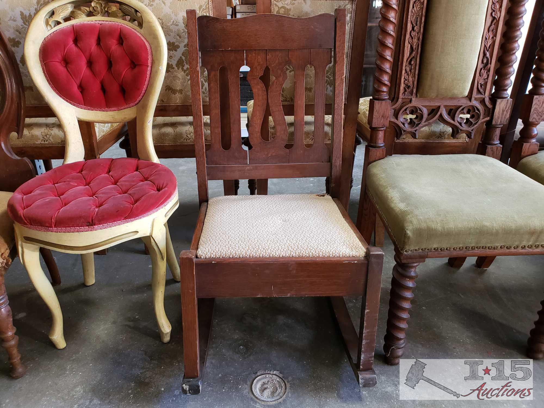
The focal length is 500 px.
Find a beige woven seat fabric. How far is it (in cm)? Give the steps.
Position in the image: (276, 228)
Edges: (204, 225), (353, 231)
Size in pixels = sqrt((353 - 204)^2 + (231 - 225)^2) = 149 px
Real size: about 36.9 cm
Depth = focal length * real size / size in pixels = 500 * 36.9 / 149 = 123.8 cm
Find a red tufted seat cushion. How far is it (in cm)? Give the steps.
Position in the image: (92, 195)
Edges: (7, 208), (175, 182)
Size in pixels = sqrt((175 - 7)^2 + (208 - 182)^2) = 170 px
Real size: about 44.2 cm
Depth = focal length * real size / size in pixels = 500 * 44.2 / 170 = 130.0 cm
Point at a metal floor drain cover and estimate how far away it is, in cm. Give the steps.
Position in the image: (269, 388)
Edges: (251, 386), (286, 389)
Size in pixels = sqrt((286 - 251)^2 + (389 - 386)^2) = 35 px
Real size: about 9.3 cm
Depth = focal length * real size / size in pixels = 500 * 9.3 / 35 = 132.9 cm
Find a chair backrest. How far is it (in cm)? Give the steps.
Position in the image: (260, 56)
Edges: (267, 15), (267, 176)
Size in pixels = 176 - 15 = 161 px
Real size: about 44.8 cm
Depth = focal length * real size / size in pixels = 500 * 44.8 / 161 = 139.1 cm
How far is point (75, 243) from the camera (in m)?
1.22
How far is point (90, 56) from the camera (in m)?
1.50
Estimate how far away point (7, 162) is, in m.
1.50
